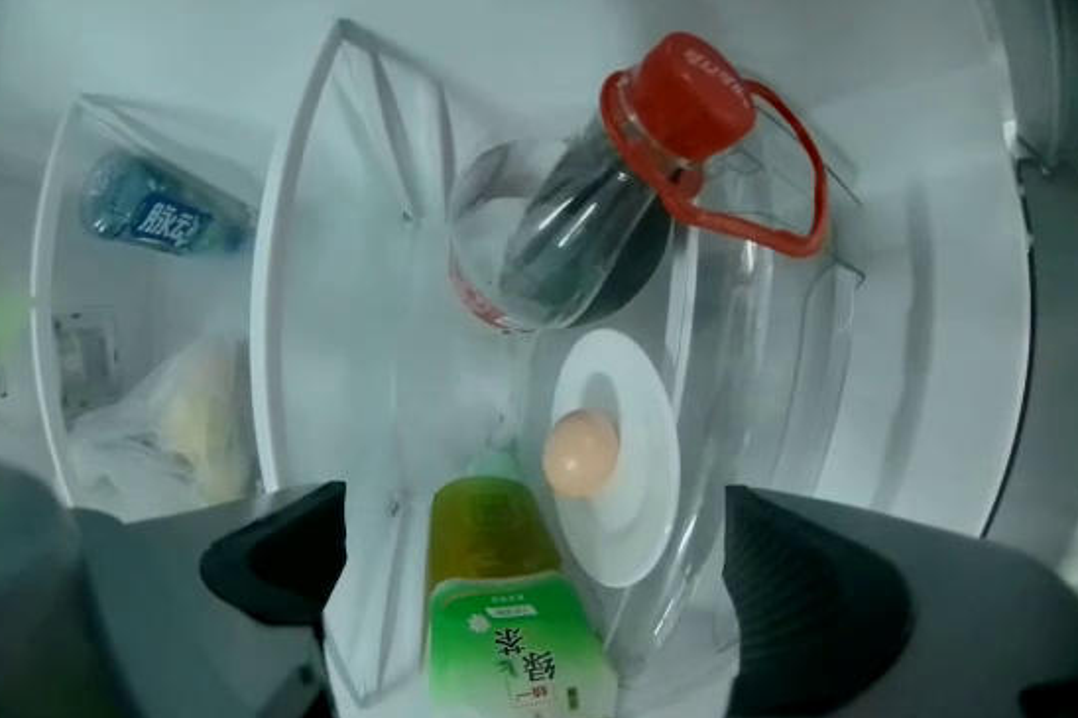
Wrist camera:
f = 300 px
The true width of the single egg at column 581, row 451 is 42 mm.
The scene depth at the plate at column 626, row 486 is 157 mm.
Seen from the camera, the dark bottle at column 583, row 231 lies at a depth of 96 mm.
